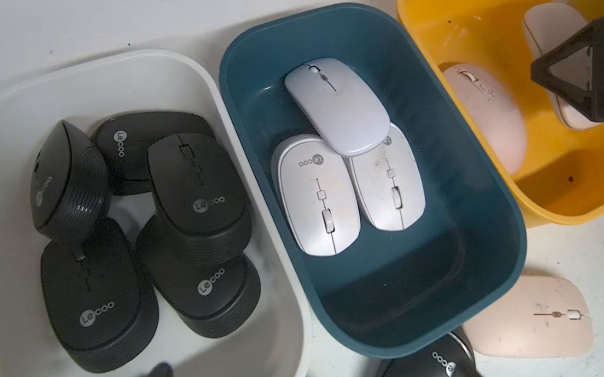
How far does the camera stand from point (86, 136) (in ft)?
0.854

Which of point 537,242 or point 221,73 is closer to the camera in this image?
point 221,73

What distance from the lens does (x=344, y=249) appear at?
28.0 centimetres

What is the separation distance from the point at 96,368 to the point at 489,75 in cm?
39.0

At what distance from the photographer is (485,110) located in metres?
0.315

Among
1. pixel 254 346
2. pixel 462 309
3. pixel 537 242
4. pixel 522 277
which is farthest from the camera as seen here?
pixel 537 242

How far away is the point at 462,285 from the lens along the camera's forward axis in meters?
0.278

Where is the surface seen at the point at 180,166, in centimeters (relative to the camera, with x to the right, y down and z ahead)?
(-8.3, -1.4, 24.6)

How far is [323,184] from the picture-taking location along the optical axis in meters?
0.280

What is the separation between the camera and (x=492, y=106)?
31.7cm

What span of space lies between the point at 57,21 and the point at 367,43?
29.3cm

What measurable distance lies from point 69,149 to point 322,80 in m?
0.191

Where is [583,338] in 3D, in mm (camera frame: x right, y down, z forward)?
(222, 110, 279)

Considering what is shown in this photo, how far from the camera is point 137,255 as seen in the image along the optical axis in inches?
10.09

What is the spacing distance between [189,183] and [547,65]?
0.298 metres

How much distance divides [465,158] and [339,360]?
0.578 feet

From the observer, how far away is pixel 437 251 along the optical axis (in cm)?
30.2

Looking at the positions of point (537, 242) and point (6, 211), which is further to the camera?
point (537, 242)

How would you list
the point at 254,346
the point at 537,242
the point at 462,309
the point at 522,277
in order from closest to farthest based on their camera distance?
the point at 462,309
the point at 254,346
the point at 522,277
the point at 537,242

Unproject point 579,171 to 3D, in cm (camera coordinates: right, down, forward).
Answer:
(27.6, -1.6, 34.6)

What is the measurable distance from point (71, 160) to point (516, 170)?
0.353 meters

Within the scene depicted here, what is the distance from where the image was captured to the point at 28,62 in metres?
0.321

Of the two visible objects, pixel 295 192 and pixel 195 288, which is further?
pixel 295 192
